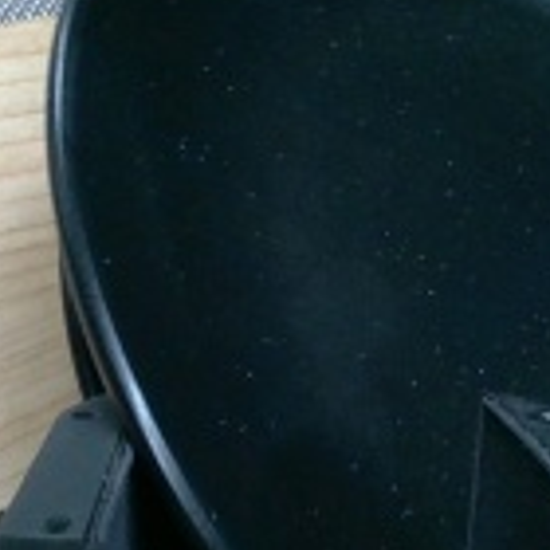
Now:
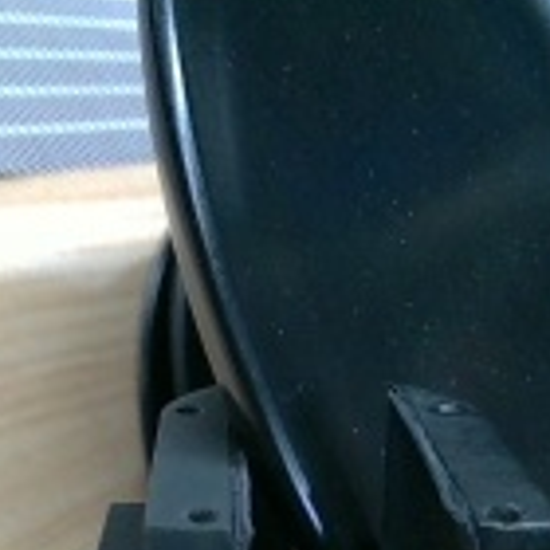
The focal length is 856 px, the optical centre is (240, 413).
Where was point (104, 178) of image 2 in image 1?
hidden
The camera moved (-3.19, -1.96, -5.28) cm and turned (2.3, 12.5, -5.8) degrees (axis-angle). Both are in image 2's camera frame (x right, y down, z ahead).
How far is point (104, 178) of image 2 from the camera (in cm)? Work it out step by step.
Match in image 1: hidden, so can't triangulate
Estimated depth ≈ 23.4 cm
